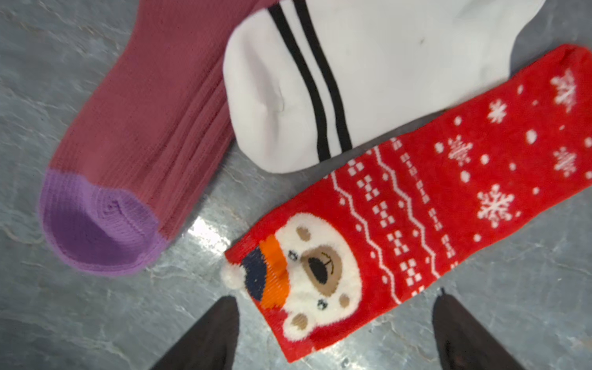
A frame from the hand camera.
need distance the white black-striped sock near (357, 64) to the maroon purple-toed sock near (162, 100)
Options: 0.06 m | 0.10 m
0.10 m
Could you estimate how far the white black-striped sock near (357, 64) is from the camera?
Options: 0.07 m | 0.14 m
0.14 m
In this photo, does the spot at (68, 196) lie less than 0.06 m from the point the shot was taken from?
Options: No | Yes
No
